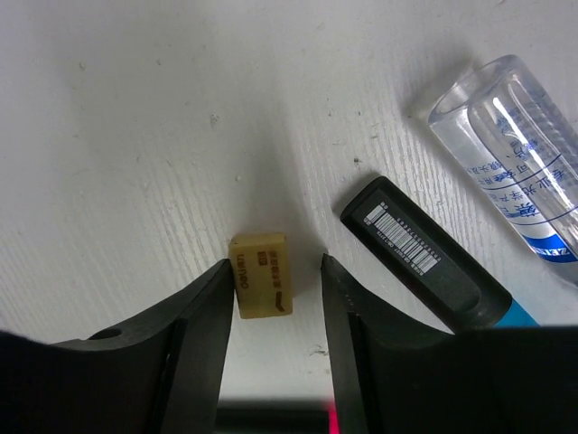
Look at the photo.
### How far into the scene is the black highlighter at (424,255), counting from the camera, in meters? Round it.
approx. 0.13 m

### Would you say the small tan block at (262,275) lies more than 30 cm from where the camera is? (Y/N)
N

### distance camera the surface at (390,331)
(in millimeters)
approx. 73 mm

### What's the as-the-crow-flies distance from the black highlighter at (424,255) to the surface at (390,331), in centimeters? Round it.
approx. 7 cm

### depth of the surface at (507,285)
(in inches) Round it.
approx. 6 in

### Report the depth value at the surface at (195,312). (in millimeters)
approx. 89 mm

